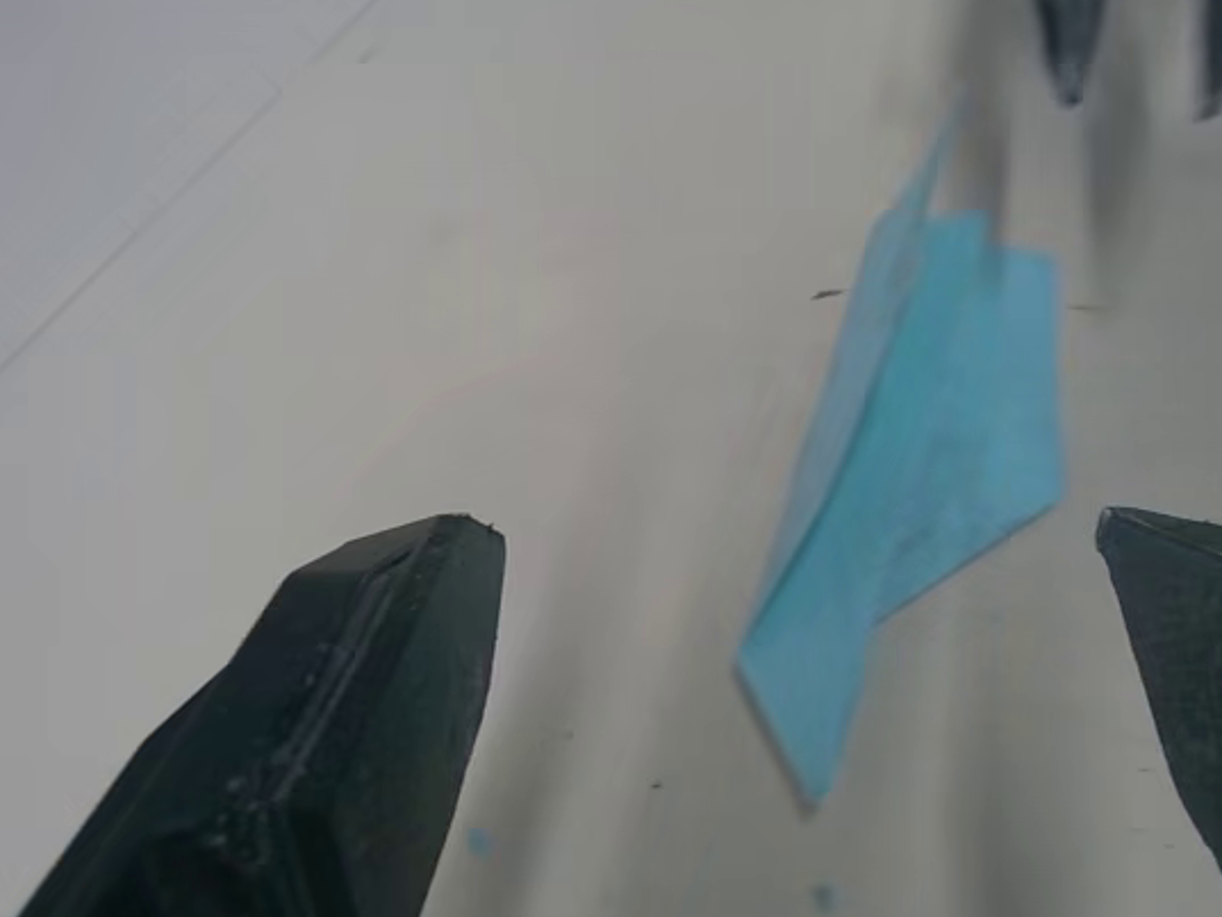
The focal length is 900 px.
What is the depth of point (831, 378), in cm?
19.2
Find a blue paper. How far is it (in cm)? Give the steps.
Position in the image: (934, 442)
Edges: (807, 440), (1036, 514)
Apparent span = sqrt((1036 - 807)**2 + (514 - 440)**2) = 241 px
True span ~ 4.7 cm
Distance = focal length * true span / apparent span = 900 * 4.7 / 241 = 17.6 cm
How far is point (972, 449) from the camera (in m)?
0.176
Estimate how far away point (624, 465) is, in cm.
18.8
